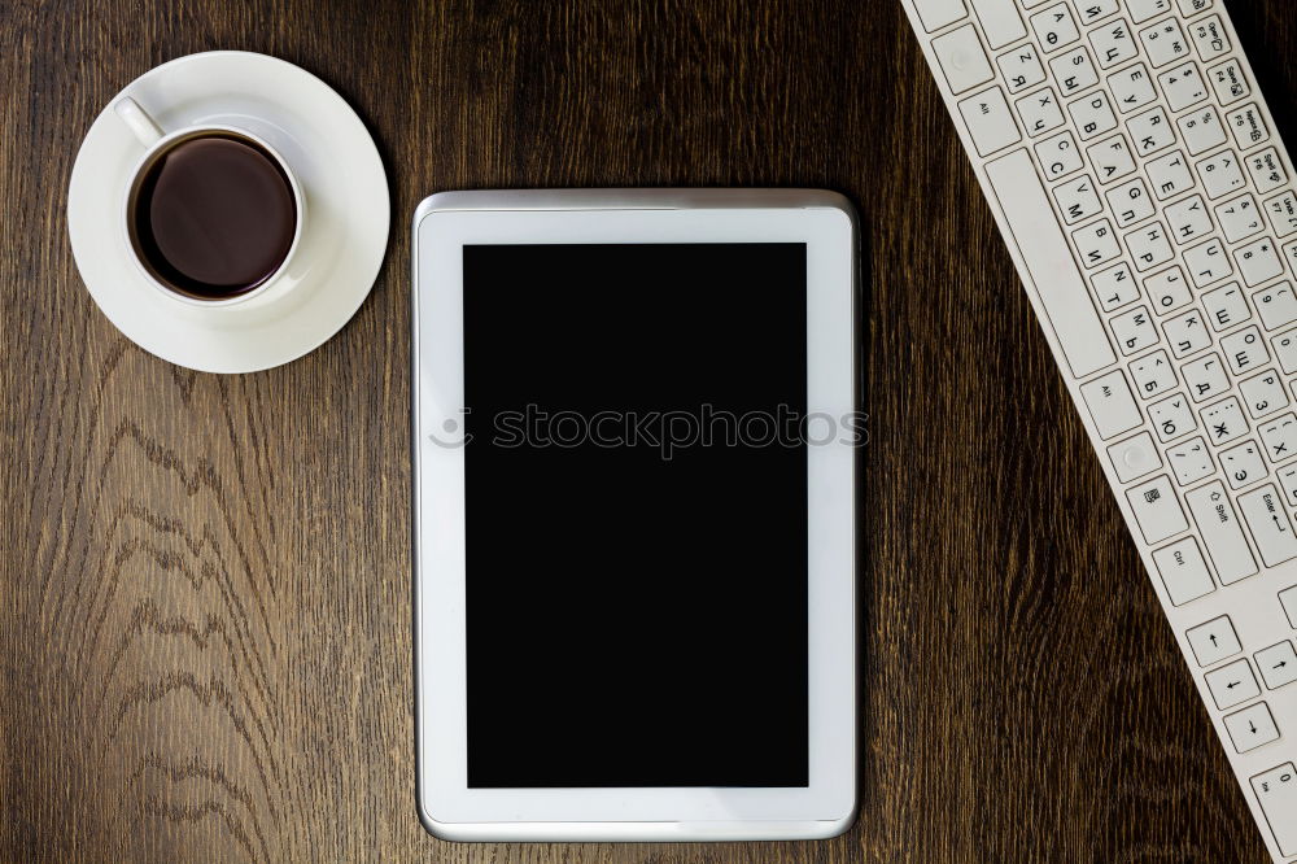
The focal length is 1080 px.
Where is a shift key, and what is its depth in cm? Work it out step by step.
Location: (1221, 533)
Endpoints: (1202, 487), (1240, 577)
Apparent size = √((1240 − 1202)² + (577 − 487)²) = 98 px
Actual size ≈ 3.8 cm
Distance = focal length × actual size ÷ apparent size = 1080 × 3.8 ÷ 98 = 41.9 cm
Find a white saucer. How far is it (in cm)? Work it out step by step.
Location: (324, 235)
Endpoints: (158, 354), (317, 79)
Apparent size = √((317 − 158)² + (354 − 79)²) = 318 px
Actual size ≈ 12.4 cm
Distance = focal length × actual size ÷ apparent size = 1080 × 12.4 ÷ 318 = 42.1 cm
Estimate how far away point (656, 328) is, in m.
0.422
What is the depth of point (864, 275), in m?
0.431
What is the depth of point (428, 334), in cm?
42.3
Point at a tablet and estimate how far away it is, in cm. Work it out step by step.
Location: (636, 516)
Endpoints: (636, 195), (636, 838)
Apparent size = 838 − 195 = 643 px
Actual size ≈ 25.3 cm
Distance = focal length × actual size ÷ apparent size = 1080 × 25.3 ÷ 643 = 42.5 cm
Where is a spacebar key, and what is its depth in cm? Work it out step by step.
Location: (1051, 262)
Endpoints: (1004, 158), (1095, 371)
Apparent size = √((1095 − 1004)² + (371 − 158)²) = 232 px
Actual size ≈ 9.1 cm
Distance = focal length × actual size ÷ apparent size = 1080 × 9.1 ÷ 232 = 42.4 cm
